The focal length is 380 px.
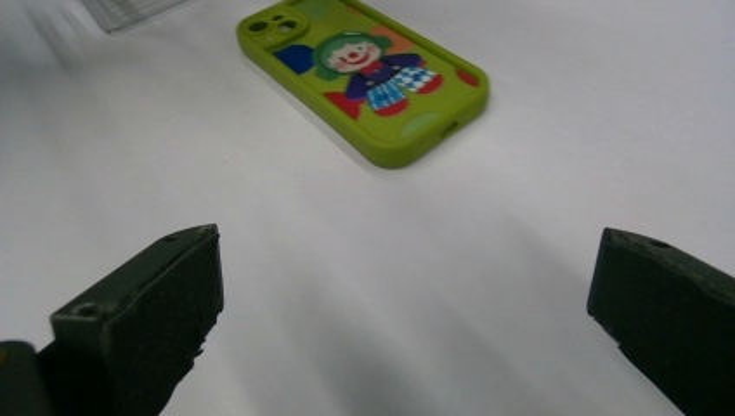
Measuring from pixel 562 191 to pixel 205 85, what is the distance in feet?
0.660

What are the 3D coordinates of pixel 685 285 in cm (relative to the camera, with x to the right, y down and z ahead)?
(5.7, 1.4, 6.7)

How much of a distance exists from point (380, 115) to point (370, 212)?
5.0 centimetres

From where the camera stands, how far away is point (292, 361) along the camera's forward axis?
130mm

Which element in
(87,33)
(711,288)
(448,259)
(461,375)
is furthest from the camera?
(87,33)

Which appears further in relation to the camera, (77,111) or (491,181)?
(77,111)

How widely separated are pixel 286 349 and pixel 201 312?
0.205 ft

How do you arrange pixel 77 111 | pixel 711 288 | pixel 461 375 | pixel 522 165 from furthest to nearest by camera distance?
pixel 77 111
pixel 522 165
pixel 461 375
pixel 711 288

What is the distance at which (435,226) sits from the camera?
0.512ft

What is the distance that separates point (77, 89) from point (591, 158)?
294mm

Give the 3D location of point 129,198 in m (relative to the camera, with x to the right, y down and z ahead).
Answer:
(-0.114, -0.004, 0.179)

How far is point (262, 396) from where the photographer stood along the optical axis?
0.410 feet

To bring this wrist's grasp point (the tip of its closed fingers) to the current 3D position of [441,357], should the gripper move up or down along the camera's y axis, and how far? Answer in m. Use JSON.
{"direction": "down", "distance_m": 0.044}

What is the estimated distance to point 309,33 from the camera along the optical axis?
0.738ft

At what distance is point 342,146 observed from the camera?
0.609 ft

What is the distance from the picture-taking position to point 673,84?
0.191 metres

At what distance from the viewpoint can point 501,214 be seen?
15.6 centimetres

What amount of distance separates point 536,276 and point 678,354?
0.234ft

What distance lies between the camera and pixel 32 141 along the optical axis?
0.688ft

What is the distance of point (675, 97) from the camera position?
18.5cm

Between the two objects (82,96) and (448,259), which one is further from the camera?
(82,96)

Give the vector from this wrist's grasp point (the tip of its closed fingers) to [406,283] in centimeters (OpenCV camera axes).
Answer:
(0.6, 2.2, 3.0)

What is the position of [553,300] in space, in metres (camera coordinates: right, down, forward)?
(0.067, 0.033, 0.134)

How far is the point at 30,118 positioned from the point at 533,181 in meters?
0.281

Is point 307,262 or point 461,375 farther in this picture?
point 307,262

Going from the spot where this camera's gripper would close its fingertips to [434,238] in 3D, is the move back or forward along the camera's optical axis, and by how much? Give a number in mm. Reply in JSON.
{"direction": "forward", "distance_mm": 40}

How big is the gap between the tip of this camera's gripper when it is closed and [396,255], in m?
0.039
